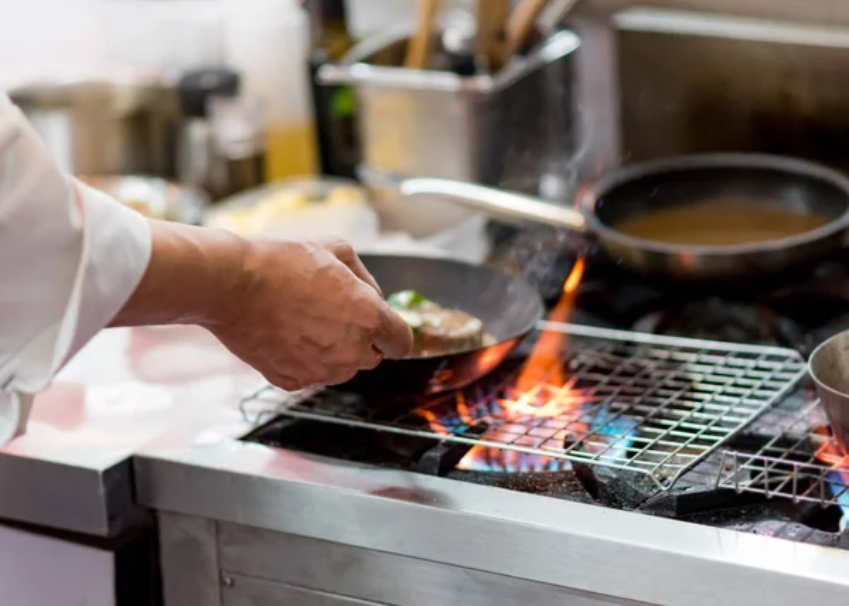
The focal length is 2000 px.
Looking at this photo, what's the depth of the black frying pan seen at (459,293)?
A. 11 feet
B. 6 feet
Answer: B.
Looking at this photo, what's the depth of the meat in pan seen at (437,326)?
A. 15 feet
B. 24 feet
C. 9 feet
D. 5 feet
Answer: D.
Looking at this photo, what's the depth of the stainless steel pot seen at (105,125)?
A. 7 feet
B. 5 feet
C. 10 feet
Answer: A.
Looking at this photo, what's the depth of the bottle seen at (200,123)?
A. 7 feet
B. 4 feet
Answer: A.
